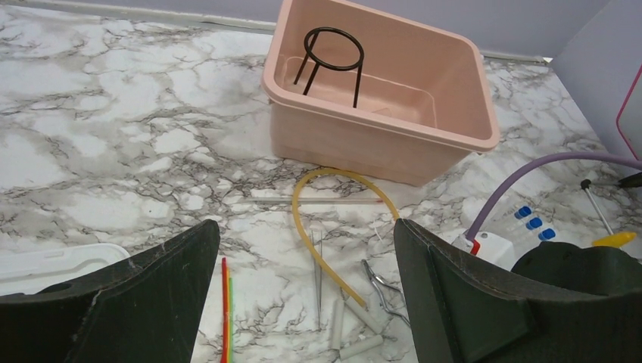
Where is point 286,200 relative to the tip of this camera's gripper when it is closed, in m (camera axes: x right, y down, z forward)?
(-0.043, 0.001, 0.292)

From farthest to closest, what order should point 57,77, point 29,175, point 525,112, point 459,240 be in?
point 525,112 → point 57,77 → point 29,175 → point 459,240

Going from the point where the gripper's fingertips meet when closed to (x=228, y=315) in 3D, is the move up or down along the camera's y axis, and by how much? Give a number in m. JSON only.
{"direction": "down", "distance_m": 0.123}

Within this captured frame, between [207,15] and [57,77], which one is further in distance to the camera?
[207,15]

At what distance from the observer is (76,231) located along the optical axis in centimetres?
36.4

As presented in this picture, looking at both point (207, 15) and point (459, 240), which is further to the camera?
point (207, 15)

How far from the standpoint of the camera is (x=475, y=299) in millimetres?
74

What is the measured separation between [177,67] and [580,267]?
1.820 feet

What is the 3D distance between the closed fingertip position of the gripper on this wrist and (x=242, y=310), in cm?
26.2

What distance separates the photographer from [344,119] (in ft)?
1.214

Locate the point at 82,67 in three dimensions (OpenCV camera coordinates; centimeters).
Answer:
(-35.2, -17.2, 47.1)

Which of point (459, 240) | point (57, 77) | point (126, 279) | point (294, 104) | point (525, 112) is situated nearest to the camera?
point (126, 279)

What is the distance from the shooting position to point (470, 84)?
0.464 meters

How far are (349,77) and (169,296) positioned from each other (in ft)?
1.667

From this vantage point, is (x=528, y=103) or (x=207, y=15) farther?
(x=528, y=103)

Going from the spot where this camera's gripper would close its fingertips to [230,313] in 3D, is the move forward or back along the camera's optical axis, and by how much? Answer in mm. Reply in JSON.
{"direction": "forward", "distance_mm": 211}

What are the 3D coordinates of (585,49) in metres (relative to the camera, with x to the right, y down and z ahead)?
(0.616, -0.320, 0.763)

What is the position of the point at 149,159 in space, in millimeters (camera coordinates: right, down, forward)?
(-229, -33, 427)

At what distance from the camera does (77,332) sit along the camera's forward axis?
0.061m

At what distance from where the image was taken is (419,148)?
40.9cm

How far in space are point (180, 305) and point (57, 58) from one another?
0.545 m

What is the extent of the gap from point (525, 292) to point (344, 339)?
348 mm

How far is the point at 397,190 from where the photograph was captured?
1.639 feet

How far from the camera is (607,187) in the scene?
62.3 centimetres

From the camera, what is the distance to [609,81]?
715mm

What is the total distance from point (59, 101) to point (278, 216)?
33.5 centimetres

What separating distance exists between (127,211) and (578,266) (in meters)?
0.436
